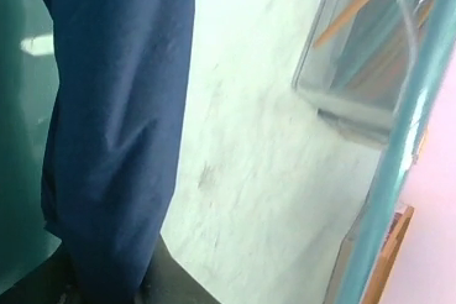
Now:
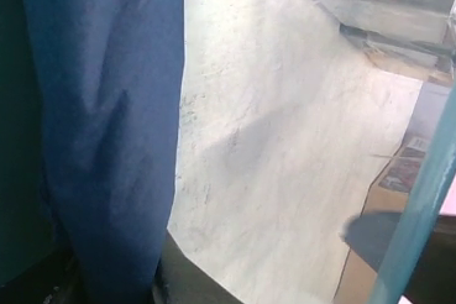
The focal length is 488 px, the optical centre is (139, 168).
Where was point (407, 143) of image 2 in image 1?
[374, 204]
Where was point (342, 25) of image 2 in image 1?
[320, 110]
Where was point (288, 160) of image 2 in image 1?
[275, 214]
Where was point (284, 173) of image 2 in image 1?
[272, 225]
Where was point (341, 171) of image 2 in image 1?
[317, 225]
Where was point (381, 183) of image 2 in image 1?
[351, 238]
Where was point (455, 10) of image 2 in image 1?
[398, 112]
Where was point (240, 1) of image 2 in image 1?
[249, 100]
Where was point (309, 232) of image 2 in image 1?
[289, 278]
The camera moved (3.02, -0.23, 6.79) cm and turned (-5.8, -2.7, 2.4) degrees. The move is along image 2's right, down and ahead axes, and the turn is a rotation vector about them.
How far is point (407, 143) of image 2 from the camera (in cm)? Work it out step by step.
In image 1: (374, 204)
Lens distortion: small
Without the rotation = (374, 204) rotated by (5.8, 2.7, -2.4) degrees = (403, 144)
Disparity in x = 403 - 407 = -4 px, too small to triangulate
Depth by eye ~ 71.5 cm
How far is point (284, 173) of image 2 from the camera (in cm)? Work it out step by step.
In image 1: (272, 225)
Lens distortion: small
Without the rotation = (272, 225) rotated by (5.8, 2.7, -2.4) degrees = (297, 170)
Disparity in x = 297 - 284 = 13 px
Pixels from centre = 297 - 139 = 158 px
Depth = (focal length * move right - pixels from centre * move ahead) / disparity = (488 * 3.02 - 158 * 6.79) / 13 = (1473.76 - 1072.82) / 13 = 400.94 / 13 = 30.8 cm
